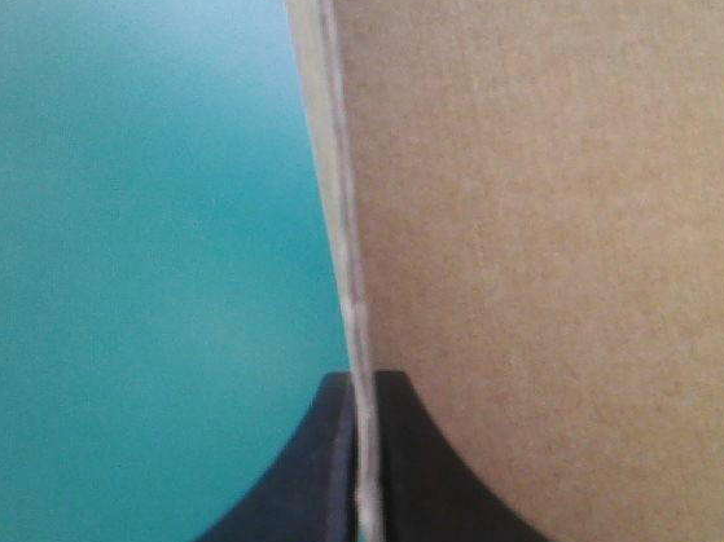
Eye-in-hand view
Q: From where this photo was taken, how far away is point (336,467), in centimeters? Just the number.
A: 8.5
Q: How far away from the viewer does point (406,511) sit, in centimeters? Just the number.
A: 7.4
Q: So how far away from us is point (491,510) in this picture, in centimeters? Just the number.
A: 7.4
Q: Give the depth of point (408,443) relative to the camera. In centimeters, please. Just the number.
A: 9.0
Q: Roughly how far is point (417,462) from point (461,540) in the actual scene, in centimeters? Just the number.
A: 1.8
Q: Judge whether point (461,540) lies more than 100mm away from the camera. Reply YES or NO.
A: NO
